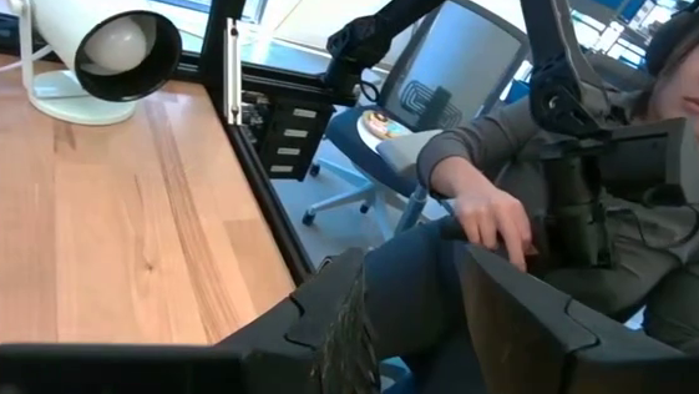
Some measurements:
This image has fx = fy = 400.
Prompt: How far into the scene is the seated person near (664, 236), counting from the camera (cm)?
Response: approximately 55.2 centimetres

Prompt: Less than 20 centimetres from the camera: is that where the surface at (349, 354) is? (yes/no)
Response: yes

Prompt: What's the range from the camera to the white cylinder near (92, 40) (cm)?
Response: approximately 38.5 centimetres

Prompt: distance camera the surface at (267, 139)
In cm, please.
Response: approximately 77.1 centimetres

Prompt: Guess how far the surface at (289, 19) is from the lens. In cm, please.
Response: approximately 329.1 centimetres

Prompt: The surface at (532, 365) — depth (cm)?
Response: approximately 6.6 centimetres

